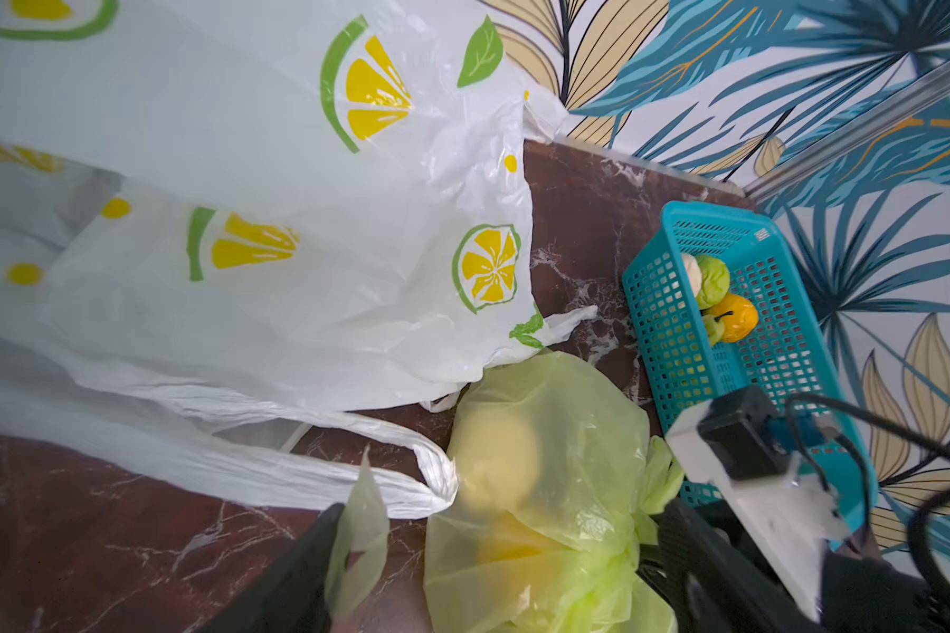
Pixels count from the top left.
If we only count the gripper's forward direction, how far is the white lemon-print bag near (385, 209) from the fingertips? Answer in a sentence. The axial distance from the jaws to the white lemon-print bag near (385, 209) is 169 mm.
How far left or right of the fingertips is the white lemon-print bag near (385, 209)? Answer in a sentence. Laterally, the white lemon-print bag near (385, 209) lies away from the gripper tips by 77 mm to the left.
How far does the translucent yellow-green bag near (532, 546) sit from the gripper fingertips? Answer in a sentence. The gap between the jaw tips and the translucent yellow-green bag near (532, 546) is about 156 mm.
